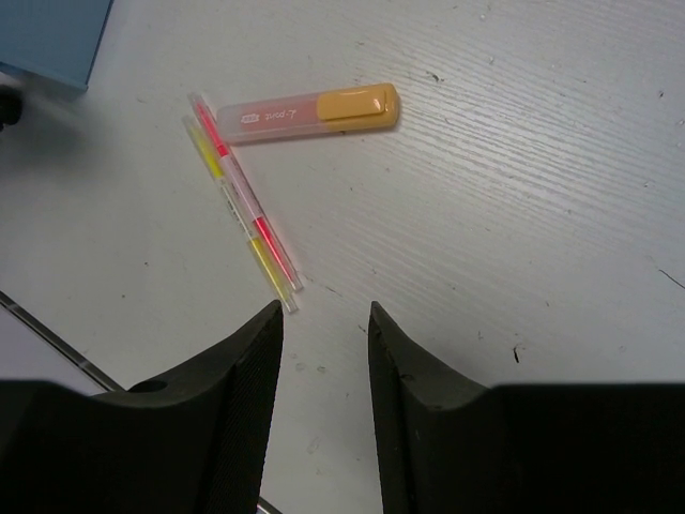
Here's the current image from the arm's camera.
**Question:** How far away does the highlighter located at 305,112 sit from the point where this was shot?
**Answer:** ~249mm

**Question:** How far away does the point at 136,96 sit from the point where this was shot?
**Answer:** ~309mm

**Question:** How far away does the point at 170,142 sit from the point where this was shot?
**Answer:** ~300mm

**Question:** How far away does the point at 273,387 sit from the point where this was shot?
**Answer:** ~126mm

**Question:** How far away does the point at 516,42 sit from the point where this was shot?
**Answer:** ~219mm

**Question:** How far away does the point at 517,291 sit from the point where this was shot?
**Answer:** ~225mm

